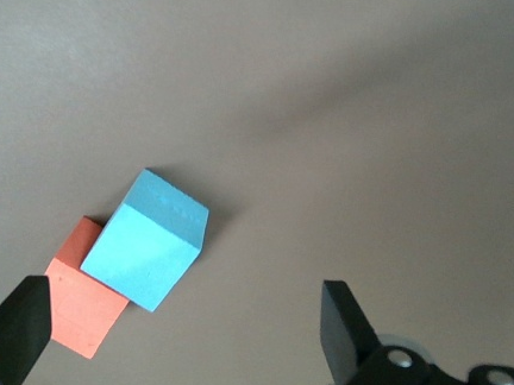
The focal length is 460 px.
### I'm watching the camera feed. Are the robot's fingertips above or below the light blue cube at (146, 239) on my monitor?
below

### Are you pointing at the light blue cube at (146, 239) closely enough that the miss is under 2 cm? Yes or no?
no

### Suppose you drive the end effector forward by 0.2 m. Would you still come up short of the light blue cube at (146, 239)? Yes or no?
no

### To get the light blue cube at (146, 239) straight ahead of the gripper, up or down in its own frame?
down

